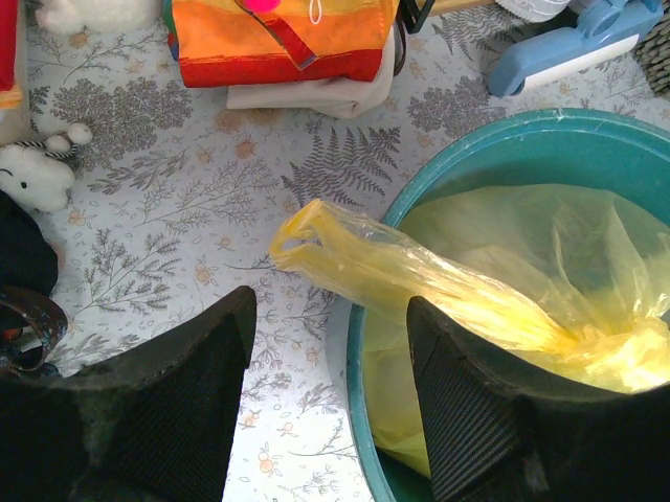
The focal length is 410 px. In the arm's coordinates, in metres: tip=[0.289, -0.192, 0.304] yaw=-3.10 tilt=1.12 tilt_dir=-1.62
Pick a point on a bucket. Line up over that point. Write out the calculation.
Bucket: pixel (589, 149)
Where the gripper would land: (282, 327)
Gap right in the picture ≈ 0.148 m
Gap up in the picture ≈ 0.092 m
Picture right, in the arm's axes = (cos(yaw), sin(yaw)) = (cos(-3.10), sin(-3.10)) = (-0.999, -0.042)
Picture up, in the arm's axes = (-sin(yaw), cos(yaw)) = (0.042, -0.999)
Move = gap right × picture right + gap up × picture up = 0.148 × (-0.999, -0.042) + 0.092 × (0.042, -0.999) = (-0.144, -0.098) m
New position = tip + move = (0.289, -0.192) + (-0.144, -0.098) = (0.145, -0.290) m
Length of the move = √((-0.144)² + (-0.098)²) = 0.174 m
Lined up already (within 0.02 m)? 0.174 ≥ 0.02, so no
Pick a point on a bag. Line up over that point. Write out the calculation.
Bag: pixel (224, 44)
Where the gripper would land: (282, 327)
Gap right in the picture ≈ -0.076 m
Gap up in the picture ≈ 0.281 m
Picture right, in the arm's axes = (cos(yaw), sin(yaw)) = (cos(-3.10), sin(-3.10)) = (-0.999, -0.042)
Picture up, in the arm's axes = (-sin(yaw), cos(yaw)) = (0.042, -0.999)
Move = gap right × picture right + gap up × picture up = -0.076 × (-0.999, -0.042) + 0.281 × (0.042, -0.999) = (0.088, -0.278) m
New position = tip + move = (0.289, -0.192) + (0.088, -0.278) = (0.377, -0.470) m
Length of the move = √(0.088² + (-0.278)²) = 0.292 m
Lined up already (within 0.02 m)? 0.292 ≥ 0.02, so no
